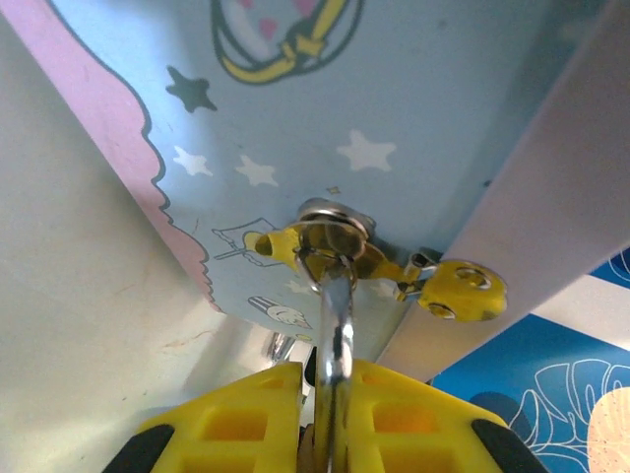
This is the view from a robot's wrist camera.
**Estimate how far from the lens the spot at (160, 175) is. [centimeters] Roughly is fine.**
The depth is 7 cm.

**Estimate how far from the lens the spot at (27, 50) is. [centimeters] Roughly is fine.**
The depth is 6 cm.

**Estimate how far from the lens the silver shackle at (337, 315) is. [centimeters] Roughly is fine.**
The depth is 6 cm.

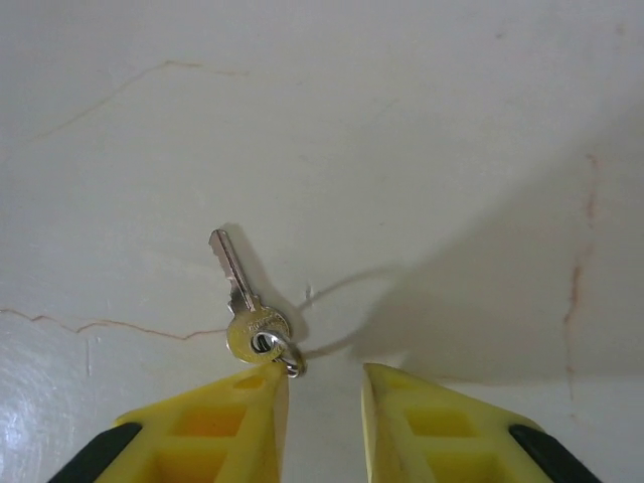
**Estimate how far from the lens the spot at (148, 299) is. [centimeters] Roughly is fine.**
The depth is 10 cm.

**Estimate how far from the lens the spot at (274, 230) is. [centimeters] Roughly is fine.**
The depth is 9 cm.

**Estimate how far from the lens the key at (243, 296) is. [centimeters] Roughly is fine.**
The depth is 10 cm.

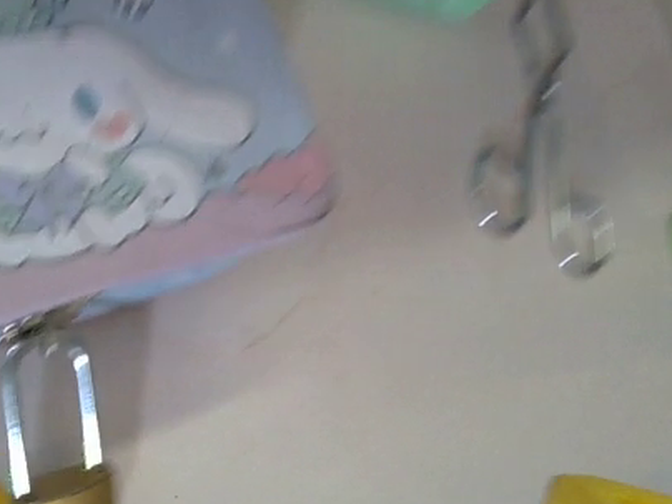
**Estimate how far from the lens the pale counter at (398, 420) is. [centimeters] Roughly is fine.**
The depth is 28 cm.

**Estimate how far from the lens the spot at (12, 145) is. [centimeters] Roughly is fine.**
The depth is 14 cm.

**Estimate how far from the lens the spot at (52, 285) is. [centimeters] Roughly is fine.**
The depth is 14 cm.

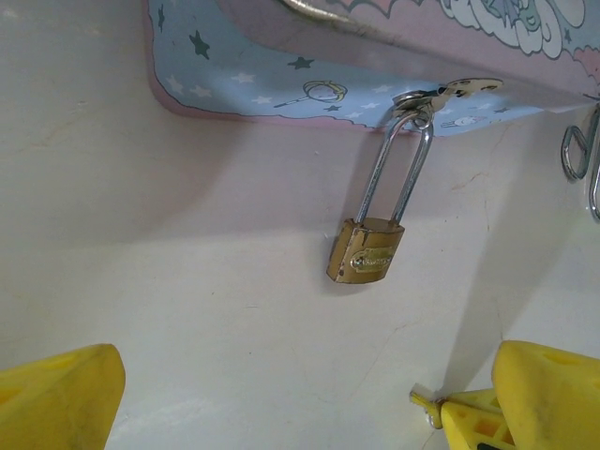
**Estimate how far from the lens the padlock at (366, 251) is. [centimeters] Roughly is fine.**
The depth is 15 cm.

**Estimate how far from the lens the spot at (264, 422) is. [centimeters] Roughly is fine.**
The depth is 14 cm.

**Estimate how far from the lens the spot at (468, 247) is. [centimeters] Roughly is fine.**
The depth is 22 cm.

